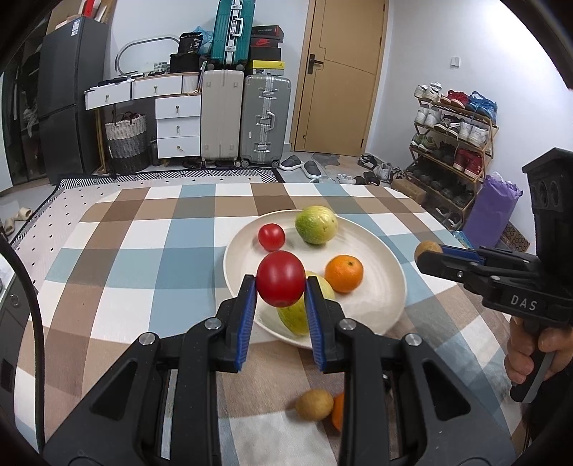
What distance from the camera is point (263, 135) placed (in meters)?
1.70

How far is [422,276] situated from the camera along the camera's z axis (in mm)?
291

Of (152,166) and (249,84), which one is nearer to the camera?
(249,84)

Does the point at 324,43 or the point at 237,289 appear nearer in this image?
the point at 237,289

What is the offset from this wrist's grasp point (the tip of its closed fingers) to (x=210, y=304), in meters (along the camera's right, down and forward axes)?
(-0.076, 0.052, 0.092)

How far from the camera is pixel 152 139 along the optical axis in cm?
168.3

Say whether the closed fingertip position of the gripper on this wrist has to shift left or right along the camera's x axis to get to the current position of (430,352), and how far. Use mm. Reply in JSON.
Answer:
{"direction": "right", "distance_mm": 54}

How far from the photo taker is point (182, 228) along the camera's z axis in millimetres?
325

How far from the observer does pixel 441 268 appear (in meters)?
0.14

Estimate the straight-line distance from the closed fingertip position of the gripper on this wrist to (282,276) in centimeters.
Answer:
1.6

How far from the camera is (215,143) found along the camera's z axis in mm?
1697

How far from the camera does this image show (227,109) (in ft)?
5.08

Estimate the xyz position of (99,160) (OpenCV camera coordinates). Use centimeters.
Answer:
(-183.6, -65.9, 159.5)

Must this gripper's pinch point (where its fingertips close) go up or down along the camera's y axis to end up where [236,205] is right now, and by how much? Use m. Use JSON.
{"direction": "up", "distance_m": 0.071}

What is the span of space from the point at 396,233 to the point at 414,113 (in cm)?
215.9

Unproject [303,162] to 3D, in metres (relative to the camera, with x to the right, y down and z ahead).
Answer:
(0.244, -0.649, 2.234)

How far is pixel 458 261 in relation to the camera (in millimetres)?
132

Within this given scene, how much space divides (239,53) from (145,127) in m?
1.05

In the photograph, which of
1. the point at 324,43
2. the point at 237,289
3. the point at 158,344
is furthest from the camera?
the point at 324,43

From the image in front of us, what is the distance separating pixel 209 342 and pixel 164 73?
2.16 m

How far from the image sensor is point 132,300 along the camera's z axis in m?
0.20

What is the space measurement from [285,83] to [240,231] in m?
1.62

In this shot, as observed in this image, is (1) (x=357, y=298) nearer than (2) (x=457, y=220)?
Yes

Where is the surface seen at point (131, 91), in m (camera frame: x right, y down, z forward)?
(-1.230, -1.102, 1.253)

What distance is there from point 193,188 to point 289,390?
0.41m

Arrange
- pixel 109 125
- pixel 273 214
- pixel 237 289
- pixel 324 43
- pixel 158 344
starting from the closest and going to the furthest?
pixel 158 344, pixel 237 289, pixel 273 214, pixel 109 125, pixel 324 43

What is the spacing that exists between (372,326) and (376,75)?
2832mm
